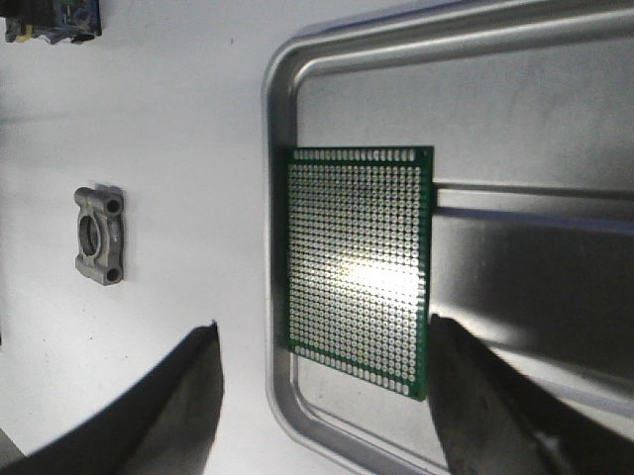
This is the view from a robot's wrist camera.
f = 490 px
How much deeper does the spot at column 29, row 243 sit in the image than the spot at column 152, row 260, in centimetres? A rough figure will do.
The spot at column 29, row 243 is 13 centimeters farther back.

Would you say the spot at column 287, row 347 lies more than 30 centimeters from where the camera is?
No

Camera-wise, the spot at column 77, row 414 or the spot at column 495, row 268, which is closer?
It looks like the spot at column 495, row 268 is nearer.

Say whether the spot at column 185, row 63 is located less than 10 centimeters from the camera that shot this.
No

